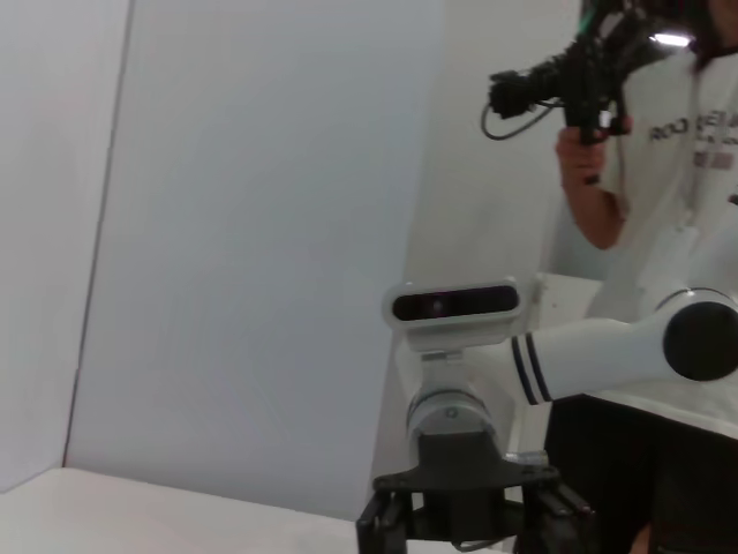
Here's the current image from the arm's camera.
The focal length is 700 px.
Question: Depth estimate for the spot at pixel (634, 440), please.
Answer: 104.4 cm

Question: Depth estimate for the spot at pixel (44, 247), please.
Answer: 75.8 cm

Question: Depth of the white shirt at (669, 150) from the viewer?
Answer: 104.3 cm

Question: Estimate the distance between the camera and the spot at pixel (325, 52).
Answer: 89.8 cm

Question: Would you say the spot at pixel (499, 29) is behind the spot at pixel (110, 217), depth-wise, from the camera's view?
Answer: yes

